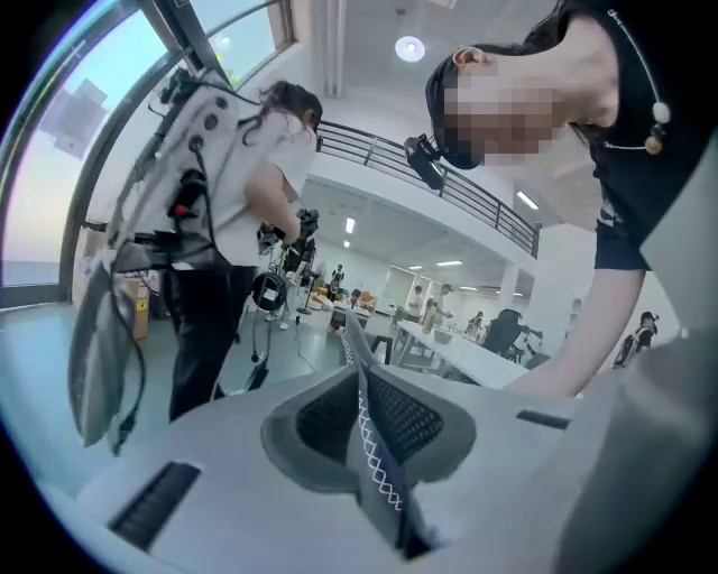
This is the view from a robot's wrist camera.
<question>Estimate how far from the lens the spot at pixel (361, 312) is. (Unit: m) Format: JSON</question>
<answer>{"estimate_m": 2.61}</answer>
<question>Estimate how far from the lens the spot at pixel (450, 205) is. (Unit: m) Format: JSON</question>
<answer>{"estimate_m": 2.59}</answer>
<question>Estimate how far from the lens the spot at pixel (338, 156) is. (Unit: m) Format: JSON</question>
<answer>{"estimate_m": 2.56}</answer>
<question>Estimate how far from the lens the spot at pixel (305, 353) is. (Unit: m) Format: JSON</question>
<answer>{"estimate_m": 1.73}</answer>
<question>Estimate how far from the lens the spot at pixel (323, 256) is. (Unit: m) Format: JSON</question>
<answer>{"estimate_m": 6.34}</answer>
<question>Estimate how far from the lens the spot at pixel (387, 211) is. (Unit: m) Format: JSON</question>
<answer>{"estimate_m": 3.43}</answer>
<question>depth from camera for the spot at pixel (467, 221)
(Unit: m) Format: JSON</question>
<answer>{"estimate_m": 2.64}</answer>
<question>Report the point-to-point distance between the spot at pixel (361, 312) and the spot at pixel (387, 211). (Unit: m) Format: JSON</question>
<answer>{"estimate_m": 2.23}</answer>
